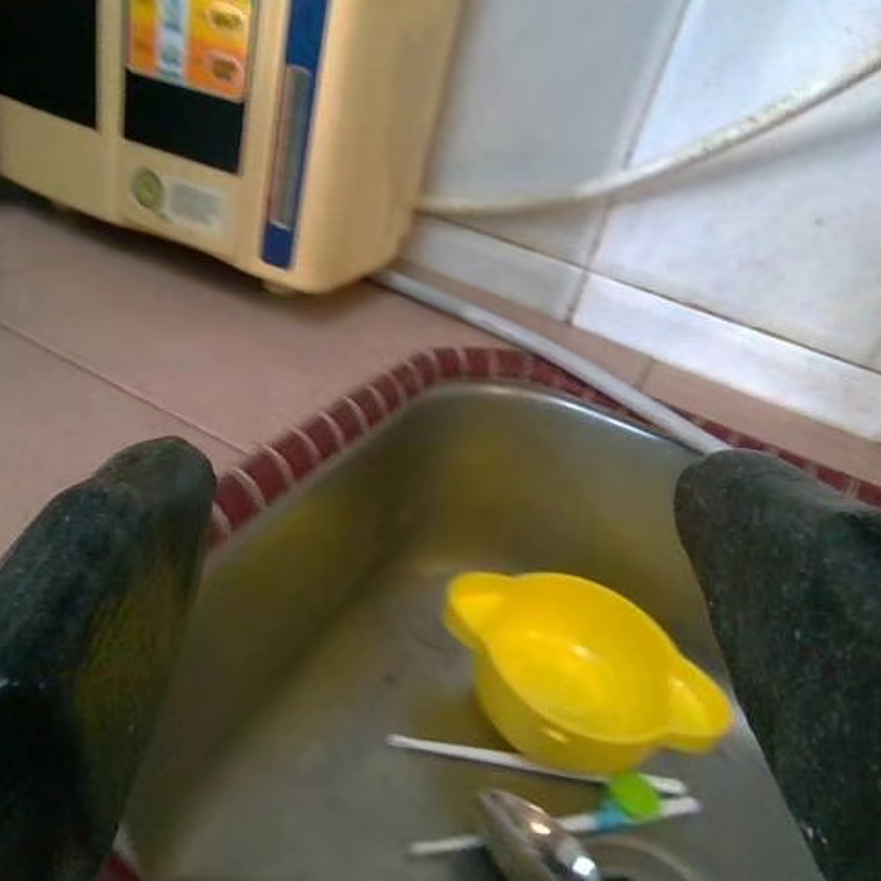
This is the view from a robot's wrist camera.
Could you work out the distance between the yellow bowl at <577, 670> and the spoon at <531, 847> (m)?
0.089 meters
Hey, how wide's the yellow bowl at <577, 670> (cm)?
12.3 centimeters
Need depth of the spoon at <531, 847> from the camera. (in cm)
31.2 centimeters
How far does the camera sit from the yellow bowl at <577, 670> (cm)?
37.0 centimeters
